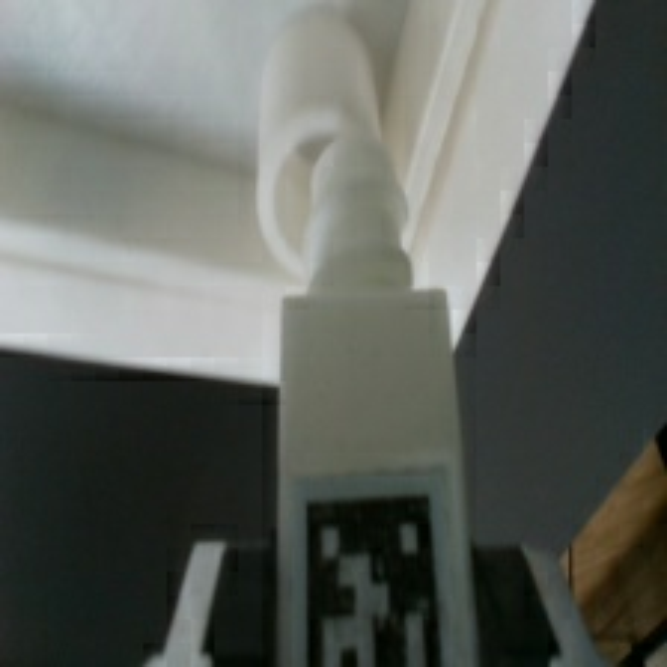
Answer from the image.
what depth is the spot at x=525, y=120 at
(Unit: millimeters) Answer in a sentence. The camera is 113 millimeters from the spot at x=525, y=120.
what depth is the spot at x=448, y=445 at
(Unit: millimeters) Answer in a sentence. The camera is 75 millimeters from the spot at x=448, y=445.
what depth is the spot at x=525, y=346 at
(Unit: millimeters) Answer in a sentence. The camera is 197 millimeters from the spot at x=525, y=346.
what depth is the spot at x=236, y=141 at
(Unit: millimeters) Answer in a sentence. The camera is 140 millimeters from the spot at x=236, y=141.
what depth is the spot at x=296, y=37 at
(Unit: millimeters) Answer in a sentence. The camera is 123 millimeters from the spot at x=296, y=37.
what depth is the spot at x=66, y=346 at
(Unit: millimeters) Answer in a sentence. The camera is 132 millimeters from the spot at x=66, y=346.
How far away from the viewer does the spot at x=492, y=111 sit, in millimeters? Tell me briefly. 112 millimeters.
